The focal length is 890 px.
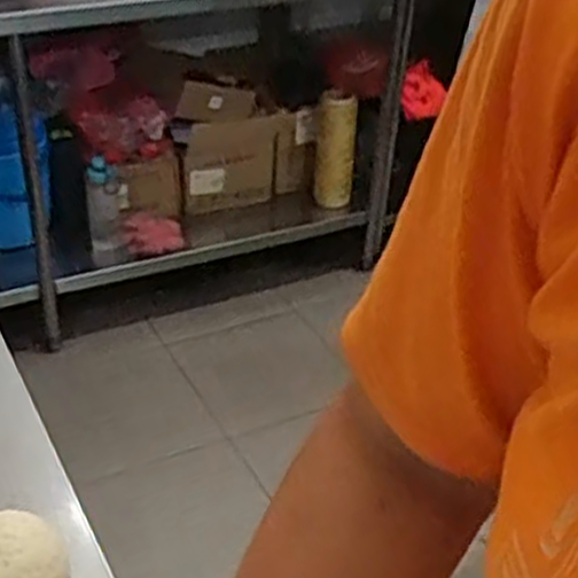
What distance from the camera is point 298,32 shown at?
2547 millimetres

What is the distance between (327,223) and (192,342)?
0.50 metres

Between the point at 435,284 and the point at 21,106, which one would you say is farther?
the point at 21,106

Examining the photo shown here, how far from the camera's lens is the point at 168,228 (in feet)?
7.52

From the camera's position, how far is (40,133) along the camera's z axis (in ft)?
6.92

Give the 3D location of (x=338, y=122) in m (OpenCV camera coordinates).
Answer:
(0.125, -0.422, 2.351)

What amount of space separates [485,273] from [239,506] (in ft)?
5.13

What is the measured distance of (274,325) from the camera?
7.778ft

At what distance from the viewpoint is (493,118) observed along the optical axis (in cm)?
30.1

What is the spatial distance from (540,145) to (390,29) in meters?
2.08

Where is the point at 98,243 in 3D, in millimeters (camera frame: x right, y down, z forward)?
(-470, -109, 2198)

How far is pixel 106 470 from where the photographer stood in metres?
1.88

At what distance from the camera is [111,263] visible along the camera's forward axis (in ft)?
7.26

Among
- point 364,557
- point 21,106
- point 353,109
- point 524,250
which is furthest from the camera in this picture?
point 353,109

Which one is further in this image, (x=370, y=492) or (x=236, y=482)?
(x=236, y=482)

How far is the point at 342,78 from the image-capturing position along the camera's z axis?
2330mm

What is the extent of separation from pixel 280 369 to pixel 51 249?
626 millimetres

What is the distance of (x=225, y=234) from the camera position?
2.38m

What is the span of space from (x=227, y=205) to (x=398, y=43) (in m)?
0.58

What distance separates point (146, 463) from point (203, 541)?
0.27 m

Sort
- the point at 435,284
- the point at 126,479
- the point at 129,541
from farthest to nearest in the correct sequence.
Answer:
1. the point at 126,479
2. the point at 129,541
3. the point at 435,284

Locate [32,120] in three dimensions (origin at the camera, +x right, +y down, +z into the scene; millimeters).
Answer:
(-596, -387, 2100)

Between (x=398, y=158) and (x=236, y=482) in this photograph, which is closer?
(x=236, y=482)
